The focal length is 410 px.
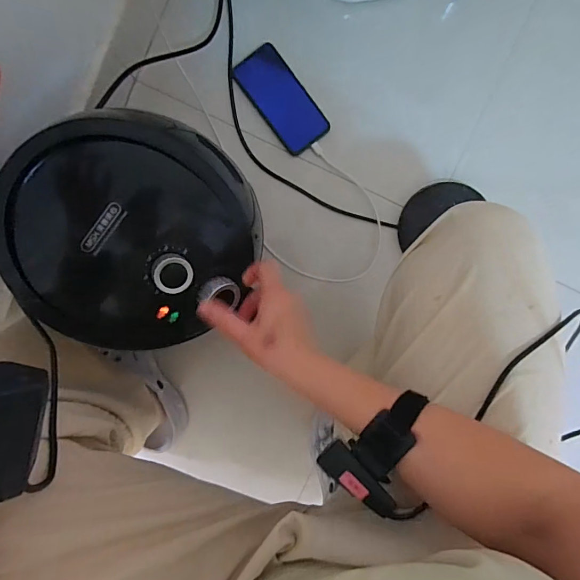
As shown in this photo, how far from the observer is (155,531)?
12.78 inches

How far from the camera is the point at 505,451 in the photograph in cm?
30.0

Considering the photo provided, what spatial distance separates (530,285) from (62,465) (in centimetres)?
43.1

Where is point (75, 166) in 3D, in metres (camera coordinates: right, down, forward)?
(-0.210, -0.122, 0.400)

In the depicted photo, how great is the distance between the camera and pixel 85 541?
28.5cm

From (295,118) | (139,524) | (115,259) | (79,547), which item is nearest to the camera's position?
(79,547)

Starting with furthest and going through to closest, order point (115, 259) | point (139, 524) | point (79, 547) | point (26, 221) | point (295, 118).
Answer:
point (295, 118), point (115, 259), point (26, 221), point (139, 524), point (79, 547)

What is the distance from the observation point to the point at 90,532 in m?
0.289

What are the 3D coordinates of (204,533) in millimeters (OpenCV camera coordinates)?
(-74, 210, 350)

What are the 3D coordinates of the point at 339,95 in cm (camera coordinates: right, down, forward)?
(8.4, -33.2, 69.7)

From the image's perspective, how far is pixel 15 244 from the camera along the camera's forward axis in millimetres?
348

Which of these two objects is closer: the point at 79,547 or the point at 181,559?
the point at 79,547

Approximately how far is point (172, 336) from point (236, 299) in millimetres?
88

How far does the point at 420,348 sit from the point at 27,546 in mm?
344

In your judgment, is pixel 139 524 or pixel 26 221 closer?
pixel 139 524

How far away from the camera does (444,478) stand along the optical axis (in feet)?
0.979

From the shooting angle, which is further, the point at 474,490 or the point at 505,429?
the point at 505,429

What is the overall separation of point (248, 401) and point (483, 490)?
426mm

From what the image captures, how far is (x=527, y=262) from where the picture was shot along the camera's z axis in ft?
1.300

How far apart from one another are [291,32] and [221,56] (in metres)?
0.130

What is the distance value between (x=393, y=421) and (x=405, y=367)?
0.319 ft

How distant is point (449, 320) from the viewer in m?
0.392

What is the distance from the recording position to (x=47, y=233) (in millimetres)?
372
